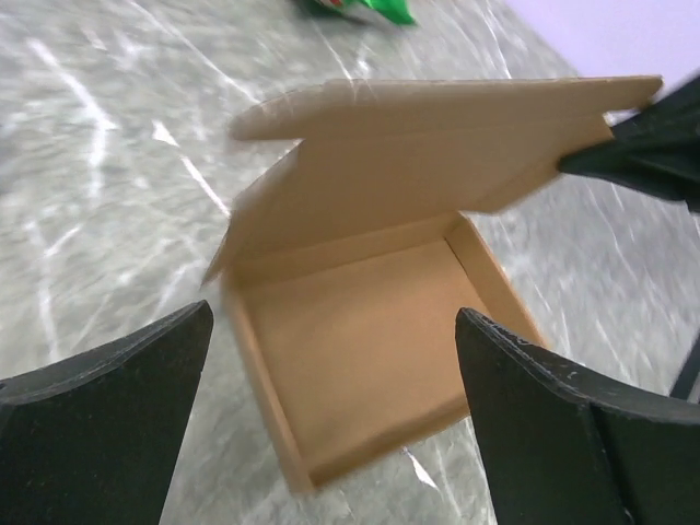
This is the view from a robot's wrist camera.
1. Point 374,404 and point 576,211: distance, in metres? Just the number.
0.33
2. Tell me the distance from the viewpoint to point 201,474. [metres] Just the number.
0.23
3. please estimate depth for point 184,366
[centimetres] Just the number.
13
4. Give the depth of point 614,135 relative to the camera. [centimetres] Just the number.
25
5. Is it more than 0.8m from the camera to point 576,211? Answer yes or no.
No
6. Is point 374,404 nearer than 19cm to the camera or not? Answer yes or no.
No
